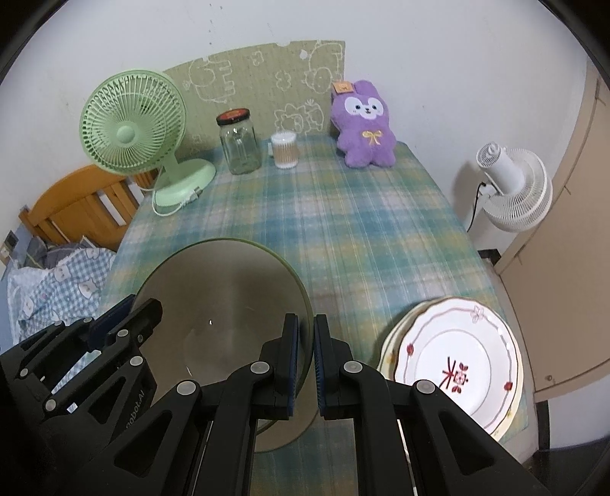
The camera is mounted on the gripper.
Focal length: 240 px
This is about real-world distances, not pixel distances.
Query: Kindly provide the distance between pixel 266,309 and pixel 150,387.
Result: 9.1 centimetres
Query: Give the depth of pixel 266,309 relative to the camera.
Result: 15.4 centimetres
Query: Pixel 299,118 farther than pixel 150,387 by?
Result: 44.1 centimetres
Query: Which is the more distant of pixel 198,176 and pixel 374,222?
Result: Pixel 198,176
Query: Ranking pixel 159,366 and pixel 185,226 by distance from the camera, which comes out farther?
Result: Pixel 185,226
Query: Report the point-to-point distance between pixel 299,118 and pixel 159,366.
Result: 59.2 centimetres
